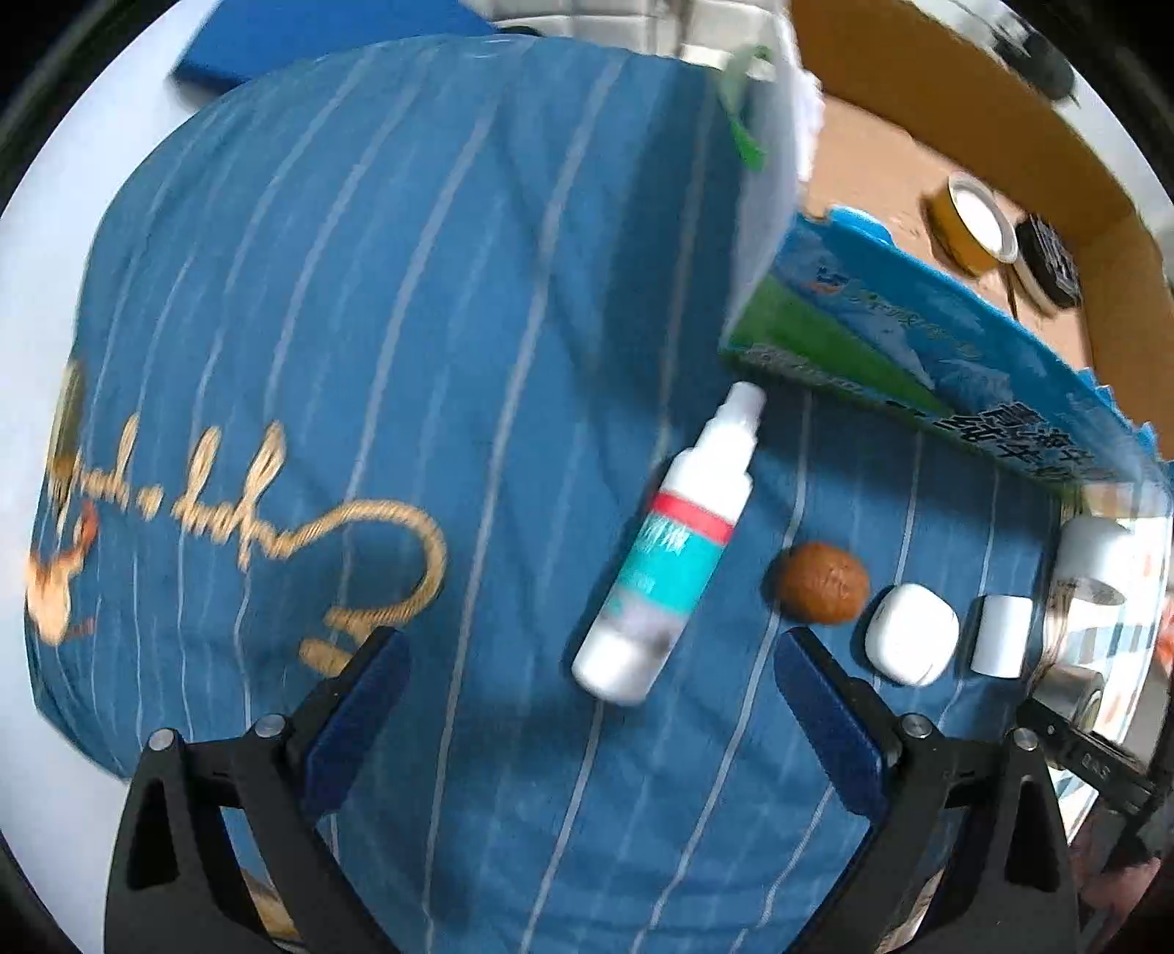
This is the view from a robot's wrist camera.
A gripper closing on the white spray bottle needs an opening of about 3 cm.
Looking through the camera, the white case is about 16 cm away.
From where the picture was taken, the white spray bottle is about 15 cm away.
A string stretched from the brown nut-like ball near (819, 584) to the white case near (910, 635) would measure 6 cm.
